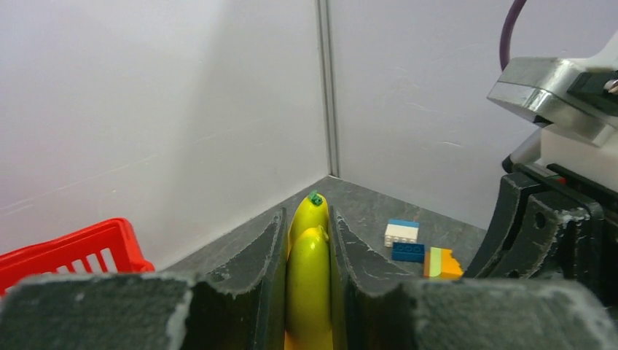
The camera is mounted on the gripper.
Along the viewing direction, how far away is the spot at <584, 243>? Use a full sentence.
The depth of the spot at <584, 243> is 5.2 inches.
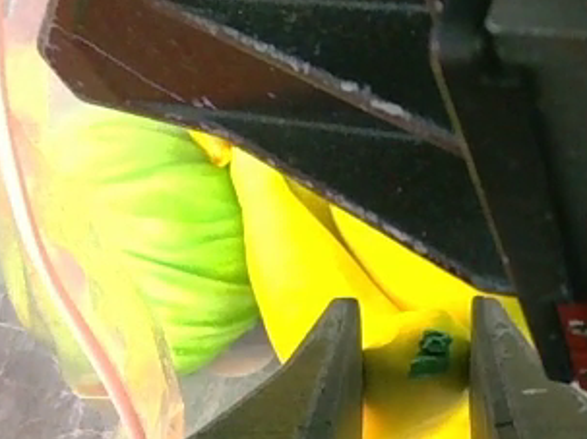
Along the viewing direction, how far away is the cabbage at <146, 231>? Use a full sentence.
The depth of the cabbage at <146, 231> is 10.6 inches.
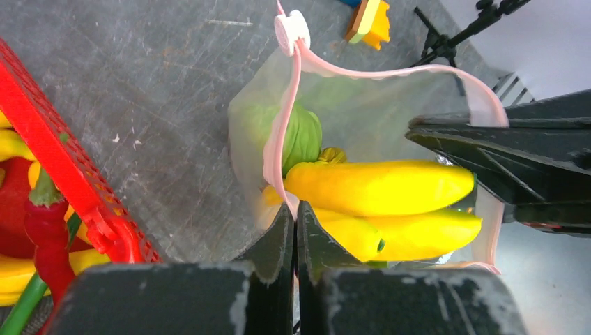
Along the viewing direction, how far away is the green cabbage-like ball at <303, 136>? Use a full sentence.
The depth of the green cabbage-like ball at <303, 136> is 9.4 inches.
